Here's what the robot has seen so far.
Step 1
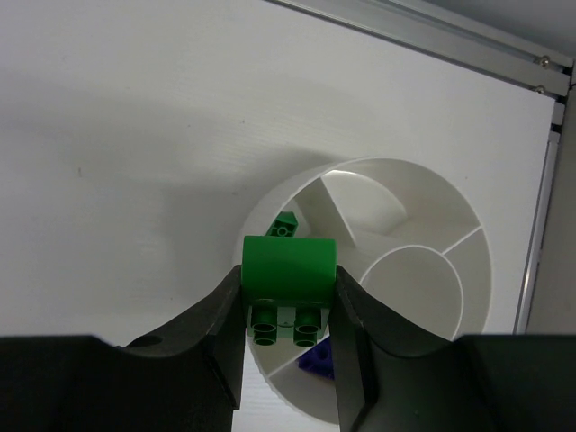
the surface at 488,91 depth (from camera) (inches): 12.3
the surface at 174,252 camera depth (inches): 9.7
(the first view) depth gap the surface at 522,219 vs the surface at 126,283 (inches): 3.8
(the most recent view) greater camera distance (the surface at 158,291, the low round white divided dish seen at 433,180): surface at 158,291
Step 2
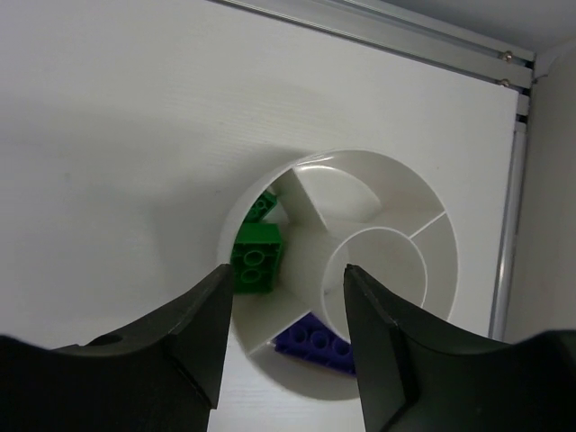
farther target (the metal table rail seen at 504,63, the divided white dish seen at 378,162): metal table rail
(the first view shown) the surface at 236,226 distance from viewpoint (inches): 10.1
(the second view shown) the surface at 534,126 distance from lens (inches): 15.0
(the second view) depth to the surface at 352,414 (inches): 12.3
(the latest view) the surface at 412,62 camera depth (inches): 12.3
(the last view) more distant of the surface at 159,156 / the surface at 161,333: surface at 159,156
